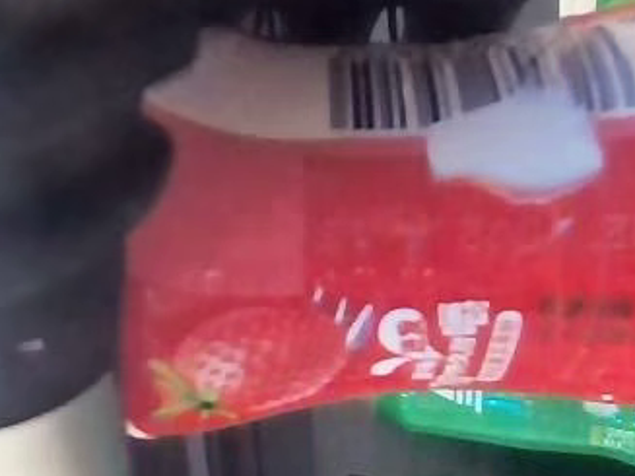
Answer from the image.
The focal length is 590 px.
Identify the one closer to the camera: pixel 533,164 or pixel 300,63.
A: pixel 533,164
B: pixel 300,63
B
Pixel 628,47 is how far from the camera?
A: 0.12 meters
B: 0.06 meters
A
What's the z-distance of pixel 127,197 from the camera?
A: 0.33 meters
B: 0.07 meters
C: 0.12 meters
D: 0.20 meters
B
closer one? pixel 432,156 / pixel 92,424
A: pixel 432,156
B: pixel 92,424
B
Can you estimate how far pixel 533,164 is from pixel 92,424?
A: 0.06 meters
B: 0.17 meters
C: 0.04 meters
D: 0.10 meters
D
